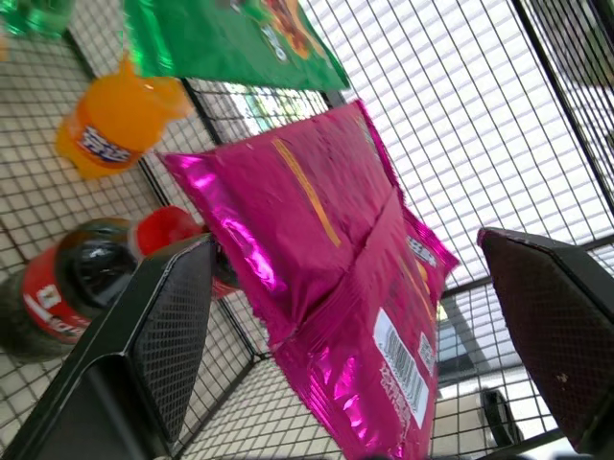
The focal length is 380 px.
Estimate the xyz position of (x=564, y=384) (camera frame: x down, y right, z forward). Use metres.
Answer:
(0.030, 0.050, 0.071)

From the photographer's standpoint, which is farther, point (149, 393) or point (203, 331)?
point (203, 331)

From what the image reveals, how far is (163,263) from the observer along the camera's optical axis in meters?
0.076

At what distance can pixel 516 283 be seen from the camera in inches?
3.44

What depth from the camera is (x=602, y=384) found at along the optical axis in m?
0.062

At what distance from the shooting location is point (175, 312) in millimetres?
75

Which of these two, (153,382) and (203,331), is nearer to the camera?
(153,382)

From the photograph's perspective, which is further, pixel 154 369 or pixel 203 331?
pixel 203 331

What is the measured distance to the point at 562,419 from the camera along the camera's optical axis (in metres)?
0.072

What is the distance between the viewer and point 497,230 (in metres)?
0.101

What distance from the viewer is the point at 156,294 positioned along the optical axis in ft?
0.226

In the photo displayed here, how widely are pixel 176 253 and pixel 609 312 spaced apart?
81mm

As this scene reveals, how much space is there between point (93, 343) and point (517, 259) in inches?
3.49

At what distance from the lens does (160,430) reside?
0.222 ft

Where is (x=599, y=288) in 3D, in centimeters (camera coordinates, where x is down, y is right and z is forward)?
(1.1, 5.3, 6.7)

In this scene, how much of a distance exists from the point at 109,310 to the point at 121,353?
11 millimetres
